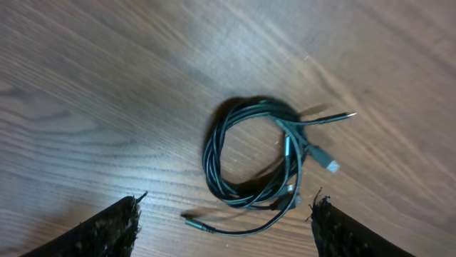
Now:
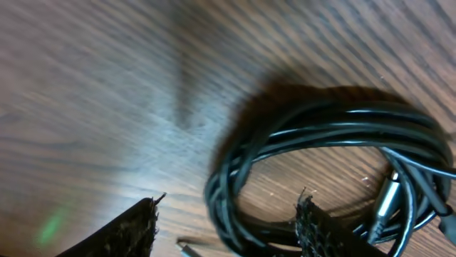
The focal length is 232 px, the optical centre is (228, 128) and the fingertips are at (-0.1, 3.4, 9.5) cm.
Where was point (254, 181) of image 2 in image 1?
[225, 152]
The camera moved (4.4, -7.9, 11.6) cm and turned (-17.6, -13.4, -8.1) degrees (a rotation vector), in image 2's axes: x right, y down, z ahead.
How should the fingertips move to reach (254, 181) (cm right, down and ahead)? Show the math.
Match in image 1: (225, 152)
Lens distortion: small
Without the rotation = (225, 152) rotated by (17.6, 13.4, 8.1) degrees = (282, 83)
Shift in y = 83 - 181 = -98 px
Pixels from centre = 83 - 128 = -45 px
Depth = (focal length × move down - pixels from centre × move ahead) / shift = (232 × (-7.9) - (-45) × 11.6) / (-98) = (-1832.8 - (-522)) / (-98) = -1310.8 / (-98) = 13.4 cm
Right of the camera = (x - centre x) × depth / focal length = (254 - 228) × 13.4 / 232 = 1.5 cm
Down from the camera = (y - centre y) × depth / focal length = (181 - 128) × 13.4 / 232 = 3.1 cm
From the fingertips = (right, down, depth) - fingertips = (1.5, 3.1, 13.4) - (-0.1, 3.4, 9.5) = (1.6, -0.3, 3.9) cm
Would the fingertips close on that exact spot? no
